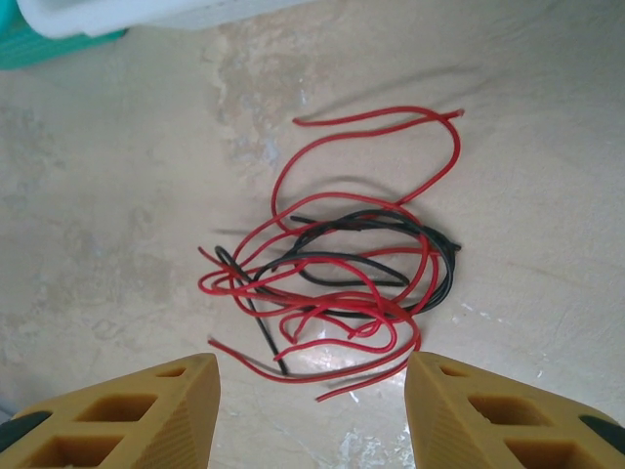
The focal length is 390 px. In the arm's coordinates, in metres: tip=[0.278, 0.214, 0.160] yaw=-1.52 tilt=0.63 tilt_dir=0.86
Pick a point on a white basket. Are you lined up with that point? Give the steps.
White basket: at (55, 19)
Spot straight below the gripper: (432, 281)
Gap right in the image ≈ -0.179 m
Gap up in the image ≈ 0.144 m
Image right, in the arm's axes = (cos(yaw), sin(yaw)) = (cos(-1.52), sin(-1.52)) = (0.051, -0.999)
Image up, in the arm's axes = (-sin(yaw), cos(yaw)) = (0.999, 0.051)
Move = gap right * image right + gap up * image up = -0.179 * (0.051, -0.999) + 0.144 * (0.999, 0.051) = (0.135, 0.186) m
New position = tip + move = (0.278, 0.214) + (0.135, 0.186) = (0.413, 0.400) m
Length of the move = sqrt(0.135^2 + 0.186^2) = 0.230 m
Lined up (within 0.02 m)? 0.230 >= 0.02, so no
